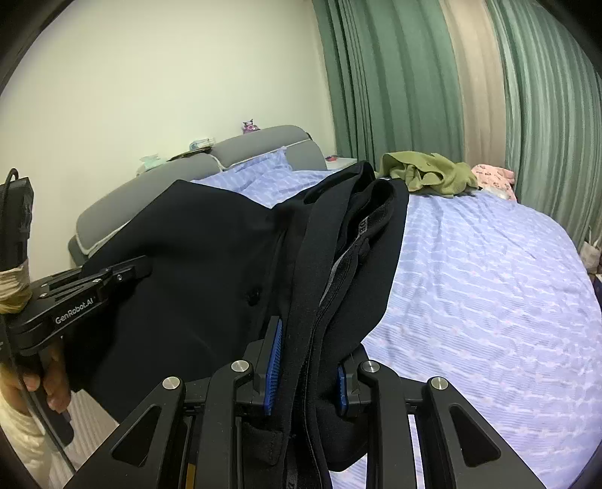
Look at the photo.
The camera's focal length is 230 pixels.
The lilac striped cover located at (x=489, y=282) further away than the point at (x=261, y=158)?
nope

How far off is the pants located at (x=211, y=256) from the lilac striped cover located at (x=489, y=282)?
73.3 cm

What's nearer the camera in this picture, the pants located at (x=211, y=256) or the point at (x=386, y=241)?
the point at (x=386, y=241)

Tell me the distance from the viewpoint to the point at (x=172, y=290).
16.6 cm

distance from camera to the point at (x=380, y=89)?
168.1 cm

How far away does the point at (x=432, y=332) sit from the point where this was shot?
46.5 cm

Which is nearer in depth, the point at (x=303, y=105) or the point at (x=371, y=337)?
the point at (x=371, y=337)

